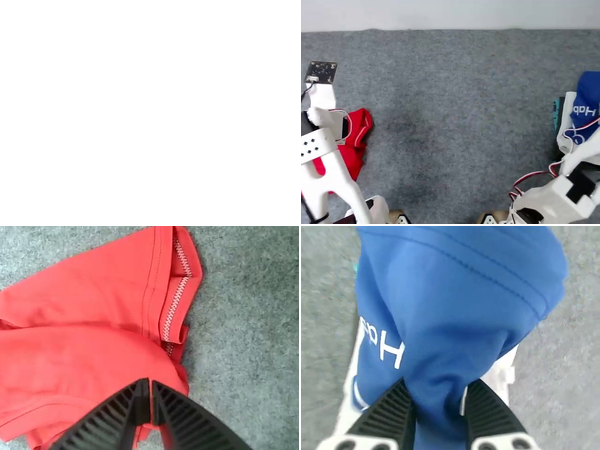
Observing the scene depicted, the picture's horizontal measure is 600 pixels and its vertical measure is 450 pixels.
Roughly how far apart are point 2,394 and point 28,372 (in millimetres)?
42

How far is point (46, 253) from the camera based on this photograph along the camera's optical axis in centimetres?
27.1

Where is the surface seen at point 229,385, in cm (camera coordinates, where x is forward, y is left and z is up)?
(25.2, -7.0, -4.2)

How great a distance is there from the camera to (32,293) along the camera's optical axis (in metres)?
0.258

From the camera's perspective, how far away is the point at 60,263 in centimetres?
25.9

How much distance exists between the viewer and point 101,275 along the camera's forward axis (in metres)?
0.250

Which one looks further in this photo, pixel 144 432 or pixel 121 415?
pixel 144 432

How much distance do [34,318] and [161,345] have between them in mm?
110

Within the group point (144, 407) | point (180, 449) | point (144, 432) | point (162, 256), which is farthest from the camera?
point (144, 432)

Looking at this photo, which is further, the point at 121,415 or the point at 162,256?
the point at 162,256

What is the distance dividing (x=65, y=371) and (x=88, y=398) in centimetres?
3.0

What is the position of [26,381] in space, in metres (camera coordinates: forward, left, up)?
(0.260, 0.106, -0.037)

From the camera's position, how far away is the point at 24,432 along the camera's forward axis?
26.6 centimetres

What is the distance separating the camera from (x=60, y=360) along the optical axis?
9.68 inches

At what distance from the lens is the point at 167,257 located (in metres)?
0.234

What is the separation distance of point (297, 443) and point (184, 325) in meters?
0.141

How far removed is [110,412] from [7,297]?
19.3cm

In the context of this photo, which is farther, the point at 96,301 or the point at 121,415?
the point at 96,301

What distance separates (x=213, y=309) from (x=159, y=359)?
69 millimetres

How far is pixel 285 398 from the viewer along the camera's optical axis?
245 millimetres

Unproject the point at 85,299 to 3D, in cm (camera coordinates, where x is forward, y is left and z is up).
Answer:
(25.2, 5.5, 3.3)

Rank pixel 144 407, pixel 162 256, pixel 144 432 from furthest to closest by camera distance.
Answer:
pixel 144 432 > pixel 162 256 > pixel 144 407

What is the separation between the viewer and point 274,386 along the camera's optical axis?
0.806 feet
